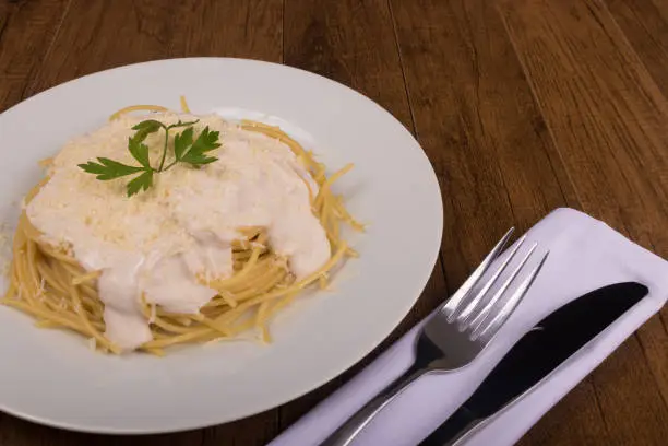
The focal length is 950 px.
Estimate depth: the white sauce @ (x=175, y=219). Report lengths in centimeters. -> 44.6 centimeters
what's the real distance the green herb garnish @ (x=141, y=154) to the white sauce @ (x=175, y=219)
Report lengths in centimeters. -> 3.8 centimeters
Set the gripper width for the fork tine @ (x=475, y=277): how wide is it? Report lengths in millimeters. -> 5 millimeters
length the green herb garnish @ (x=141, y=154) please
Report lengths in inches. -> 2.6 inches
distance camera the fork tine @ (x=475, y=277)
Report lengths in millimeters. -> 468 millimeters
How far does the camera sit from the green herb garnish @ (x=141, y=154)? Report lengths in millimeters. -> 458 millimeters
